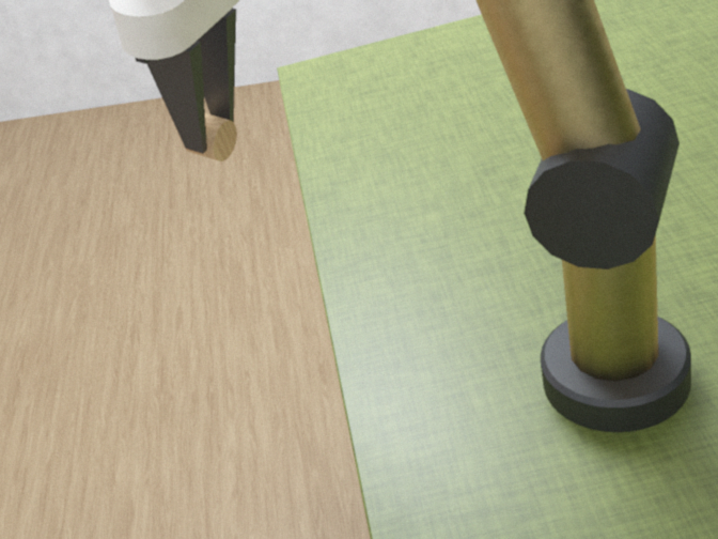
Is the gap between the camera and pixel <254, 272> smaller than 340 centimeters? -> Yes.
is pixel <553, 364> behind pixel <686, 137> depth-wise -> No.
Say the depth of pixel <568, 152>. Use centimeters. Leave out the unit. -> 62.6
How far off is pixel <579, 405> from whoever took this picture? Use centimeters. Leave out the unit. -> 73.7
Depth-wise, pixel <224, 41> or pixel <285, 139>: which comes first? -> pixel <224, 41>
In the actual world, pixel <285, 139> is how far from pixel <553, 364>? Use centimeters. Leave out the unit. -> 211.1
